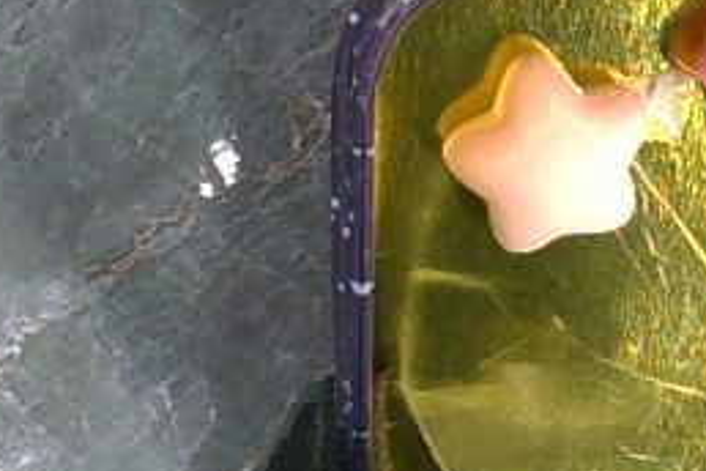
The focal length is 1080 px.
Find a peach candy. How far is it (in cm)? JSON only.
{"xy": [545, 149], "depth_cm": 13.3}
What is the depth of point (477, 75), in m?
0.140
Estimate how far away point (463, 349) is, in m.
0.157
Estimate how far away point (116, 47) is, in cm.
15.5
